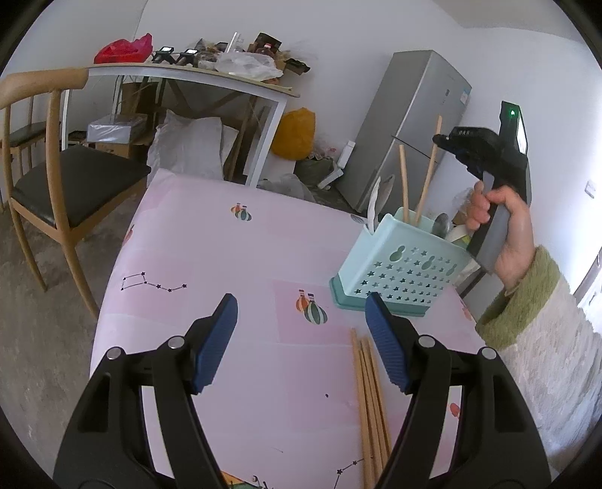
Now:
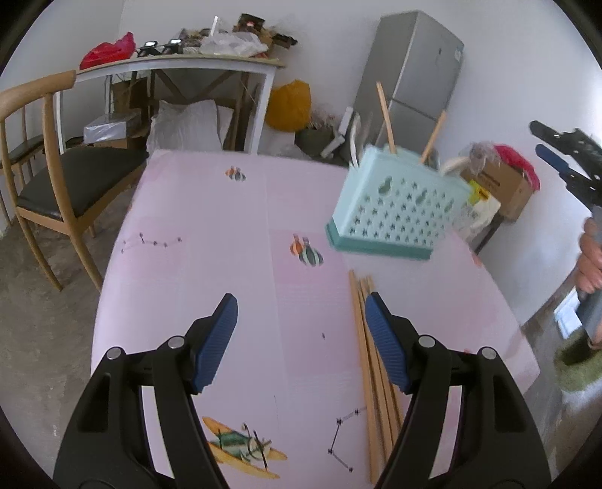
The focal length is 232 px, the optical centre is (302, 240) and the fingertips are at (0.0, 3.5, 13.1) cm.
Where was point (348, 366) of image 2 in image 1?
[347, 422]
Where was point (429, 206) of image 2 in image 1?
[433, 270]
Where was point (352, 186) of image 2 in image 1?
[364, 249]
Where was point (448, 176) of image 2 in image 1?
[456, 243]
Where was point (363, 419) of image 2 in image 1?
[360, 469]
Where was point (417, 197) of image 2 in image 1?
[424, 263]
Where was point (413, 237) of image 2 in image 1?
[413, 297]
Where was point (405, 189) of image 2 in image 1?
[415, 256]
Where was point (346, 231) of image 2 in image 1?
[352, 292]
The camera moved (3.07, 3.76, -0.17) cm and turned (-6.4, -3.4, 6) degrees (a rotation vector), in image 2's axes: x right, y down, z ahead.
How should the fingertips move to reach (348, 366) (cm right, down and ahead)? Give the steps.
In image 1: (347, 422)
Lens distortion: too large to triangulate
Depth ≈ 19.0 cm
Right of the camera ≈ 4.3 cm
Down from the camera ≈ 11.7 cm
Offset = (right, down, depth) - fingertips = (4.3, 11.7, 19.0) - (0.0, 3.5, 13.1) = (4.3, 8.2, 5.9) cm
If I closed now, would that point be between the fingertips? no
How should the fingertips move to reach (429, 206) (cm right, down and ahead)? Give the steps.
In image 1: (433, 270)
Lens distortion: too large to triangulate
Depth ≈ 28.5 cm
Right of the camera ≈ 17.6 cm
Down from the camera ≈ -4.6 cm
Offset = (right, down, depth) - fingertips = (17.6, -4.6, 28.5) - (0.0, 3.5, 13.1) = (17.6, -8.1, 15.4) cm
If I closed now, would that point be between the fingertips? no
